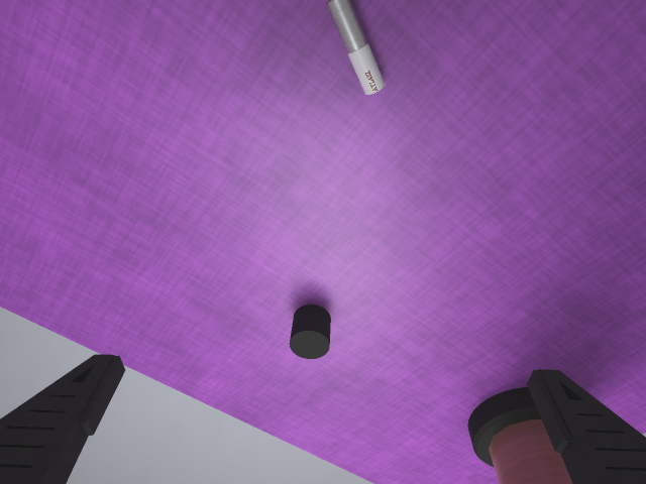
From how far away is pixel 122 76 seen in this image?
8.35 inches

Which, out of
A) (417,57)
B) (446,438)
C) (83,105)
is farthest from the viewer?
(446,438)

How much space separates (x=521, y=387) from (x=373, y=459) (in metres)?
0.153

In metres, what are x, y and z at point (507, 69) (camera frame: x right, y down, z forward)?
(0.089, -0.083, 0.202)

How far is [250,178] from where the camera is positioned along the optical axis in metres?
0.240

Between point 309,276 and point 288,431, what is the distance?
17.5 cm

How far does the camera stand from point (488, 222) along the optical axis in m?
0.248

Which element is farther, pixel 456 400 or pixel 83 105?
pixel 456 400

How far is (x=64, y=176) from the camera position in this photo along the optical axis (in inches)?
9.65

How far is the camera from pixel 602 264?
26.0 cm

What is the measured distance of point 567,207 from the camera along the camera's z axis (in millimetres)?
240

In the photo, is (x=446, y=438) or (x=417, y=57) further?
(x=446, y=438)

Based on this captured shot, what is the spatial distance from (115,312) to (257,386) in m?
0.124

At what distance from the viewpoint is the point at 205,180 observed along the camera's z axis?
0.242 meters

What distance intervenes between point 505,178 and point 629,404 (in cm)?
23.7

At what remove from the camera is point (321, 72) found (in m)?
0.206

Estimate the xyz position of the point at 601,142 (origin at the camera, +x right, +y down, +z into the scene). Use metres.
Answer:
(0.145, -0.052, 0.219)
